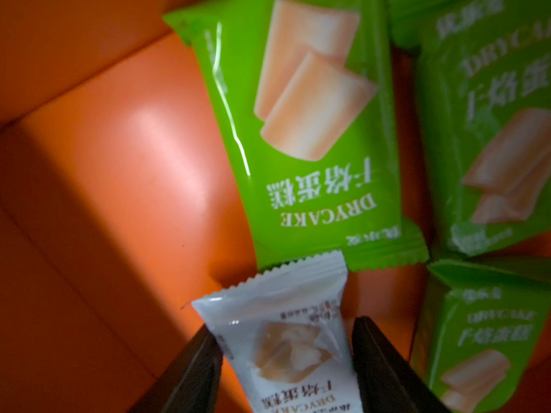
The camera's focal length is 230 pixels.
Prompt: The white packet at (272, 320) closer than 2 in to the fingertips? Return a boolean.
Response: True

